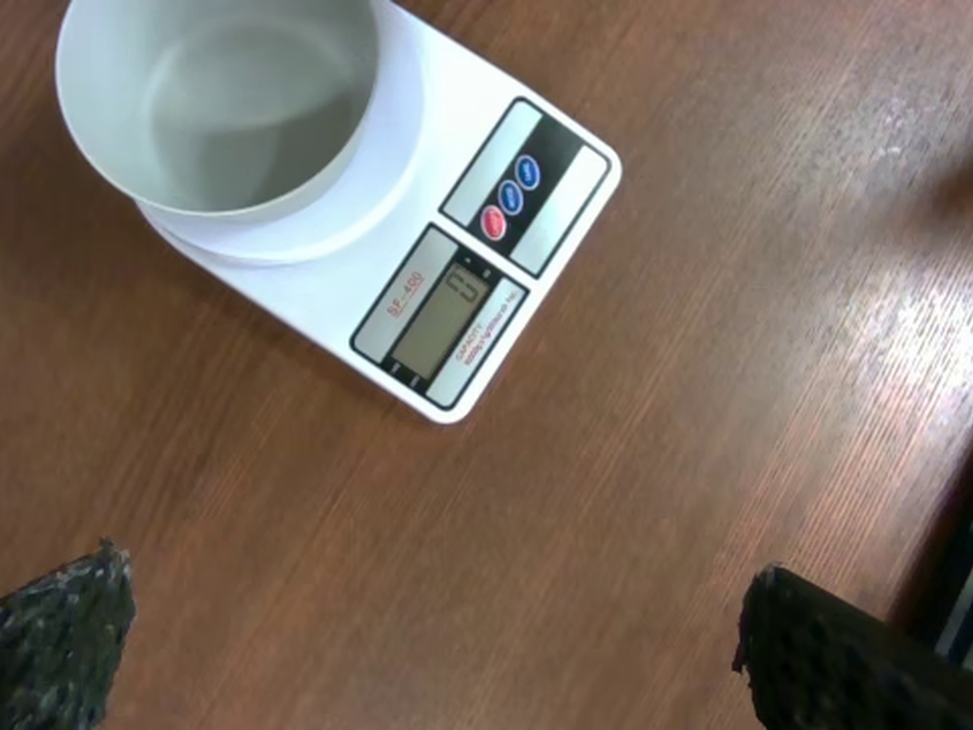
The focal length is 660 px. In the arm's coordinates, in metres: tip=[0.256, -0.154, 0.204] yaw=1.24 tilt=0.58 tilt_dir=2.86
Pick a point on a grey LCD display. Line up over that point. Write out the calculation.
Grey LCD display: pixel (461, 293)
Where the gripper would land: (456, 496)
Error right in the image ≈ 0.001 m
Error up in the image ≈ 0.092 m
Image right, in the arm's axes = (cos(yaw), sin(yaw)) = (cos(1.24), sin(1.24)) = (0.325, 0.946)
Image up, in the arm's axes = (-sin(yaw), cos(yaw)) = (-0.946, 0.325)
Move = error right × image right + error up × image up = 0.001 × (0.325, 0.946) + 0.092 × (-0.946, 0.325) = (-0.087, 0.031) m
Target = tip + move = (0.256, -0.154) + (-0.087, 0.031) = (0.169, -0.123) m
Distance to move = √((-0.087)² + 0.031²) = 0.092 m
Lined up already (within 0.02 m)? 0.092 ≥ 0.02, so no
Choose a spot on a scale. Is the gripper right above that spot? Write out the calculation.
Scale: pixel (408, 270)
Where the gripper would land: (456, 496)
Error right in the image ≈ -0.023 m
Error up in the image ≈ 0.101 m
Image right, in the arm's axes = (cos(yaw), sin(yaw)) = (cos(1.24), sin(1.24)) = (0.325, 0.946)
Image up, in the arm's axes = (-sin(yaw), cos(yaw)) = (-0.946, 0.325)
Move = error right × image right + error up × image up = -0.023 × (0.325, 0.946) + 0.101 × (-0.946, 0.325) = (-0.103, 0.011) m
Target = tip + move = (0.256, -0.154) + (-0.103, 0.011) = (0.153, -0.143) m
Distance to move = √((-0.103)² + 0.011²) = 0.104 m
Lined up (within 0.02 m)? 0.104 ≥ 0.02, so no
